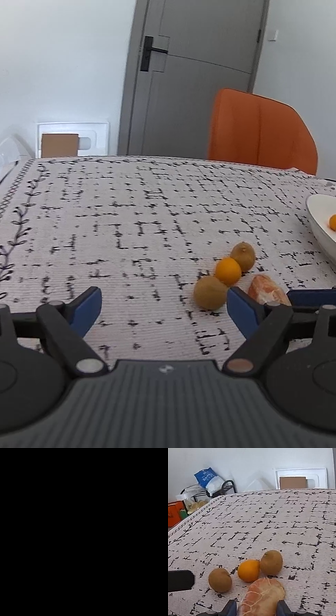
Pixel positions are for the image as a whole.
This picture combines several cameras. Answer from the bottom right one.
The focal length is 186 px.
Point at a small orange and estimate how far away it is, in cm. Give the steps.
Position in the image: (249, 570)
Opposite edges: (237, 571), (260, 571)
Apparent size = 260 − 237 = 23 px
Physical size ≈ 2.5 cm
Depth = focal length × physical size ÷ apparent size = 186 × 2.5 ÷ 23 = 20.2 cm
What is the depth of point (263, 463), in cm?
157.3
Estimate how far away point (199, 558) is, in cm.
25.9
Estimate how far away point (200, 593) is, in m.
0.209
